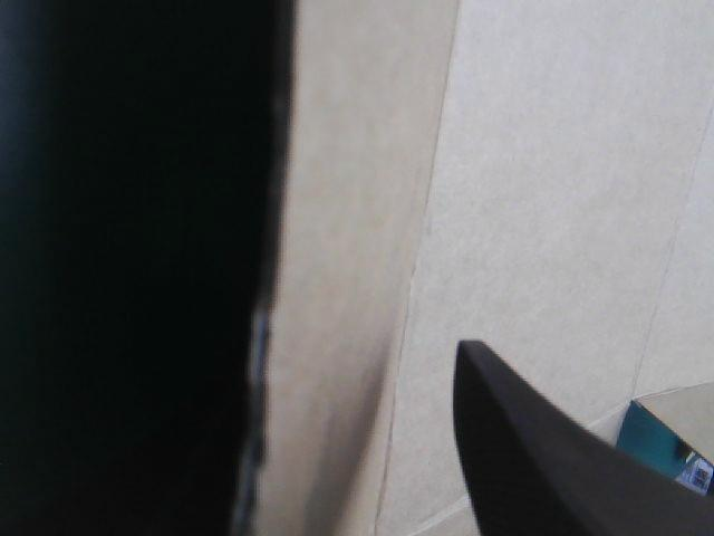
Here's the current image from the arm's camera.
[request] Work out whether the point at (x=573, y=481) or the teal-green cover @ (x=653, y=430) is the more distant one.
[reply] the teal-green cover @ (x=653, y=430)
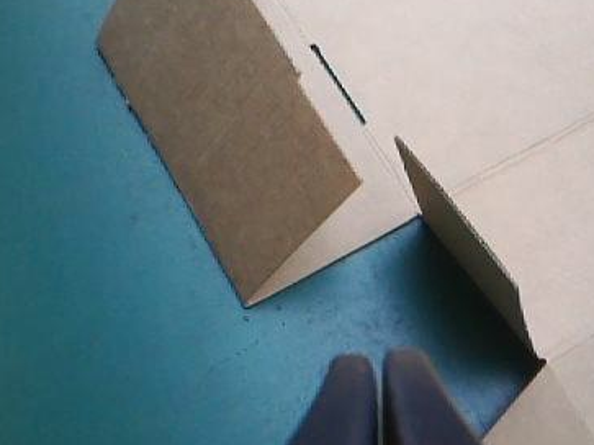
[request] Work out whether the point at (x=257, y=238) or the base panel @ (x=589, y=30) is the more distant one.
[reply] the base panel @ (x=589, y=30)
